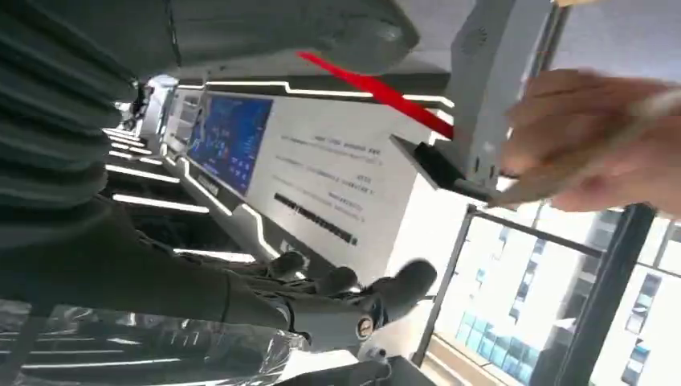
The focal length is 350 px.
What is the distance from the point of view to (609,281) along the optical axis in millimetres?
2735

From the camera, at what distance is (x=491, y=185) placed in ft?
4.04

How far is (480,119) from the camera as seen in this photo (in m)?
1.15

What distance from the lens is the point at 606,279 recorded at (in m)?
2.75
